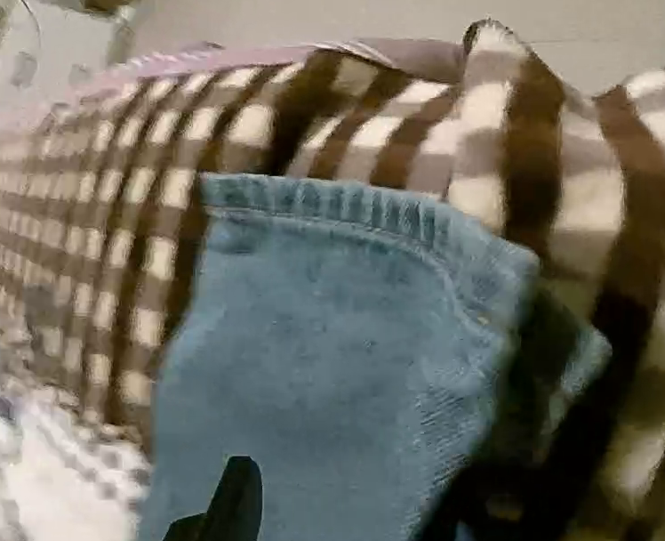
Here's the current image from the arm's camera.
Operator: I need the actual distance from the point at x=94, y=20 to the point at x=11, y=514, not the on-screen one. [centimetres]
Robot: Taking depth into account, the point at x=94, y=20 and the point at x=11, y=514 are 165.6 centimetres apart.
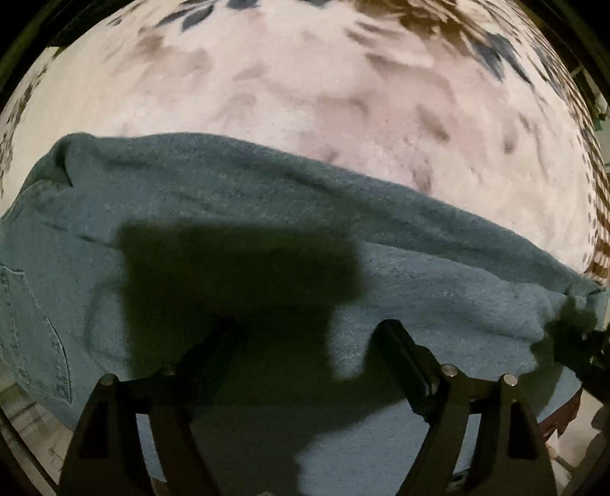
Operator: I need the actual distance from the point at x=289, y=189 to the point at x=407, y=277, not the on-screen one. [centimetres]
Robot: Taking depth into account, the point at x=289, y=189 and the point at x=407, y=277 are 6.8 centimetres apart.
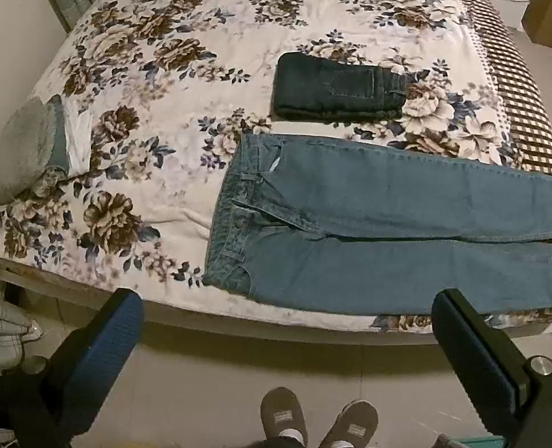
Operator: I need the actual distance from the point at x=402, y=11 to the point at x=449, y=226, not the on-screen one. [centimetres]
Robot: Taking depth into account, the point at x=402, y=11 and the point at x=449, y=226 are 83.4 centimetres apart.
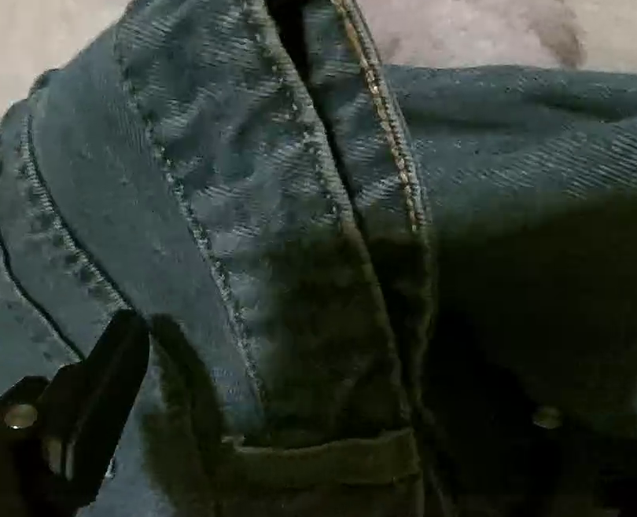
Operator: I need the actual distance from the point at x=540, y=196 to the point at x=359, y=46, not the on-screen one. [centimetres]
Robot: Taking depth into account, the point at x=540, y=196 and the point at x=359, y=46 are 4.6 centimetres apart.
